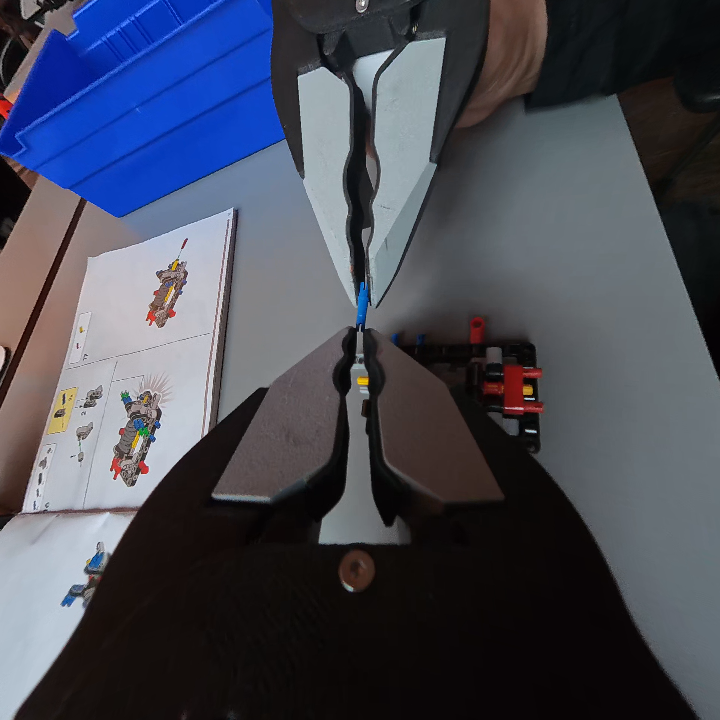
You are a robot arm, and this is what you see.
**Question:** quick q: the spot at pixel <68, 105> farther from cam than the spot at pixel <109, 43>?
**Answer:** No.

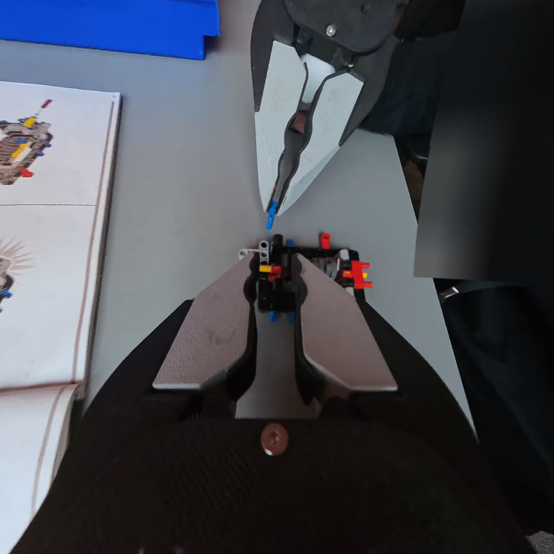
**Question:** quick q: the spot at pixel <108, 52> farther from cam than the spot at pixel <157, 374>?
**Answer:** Yes.

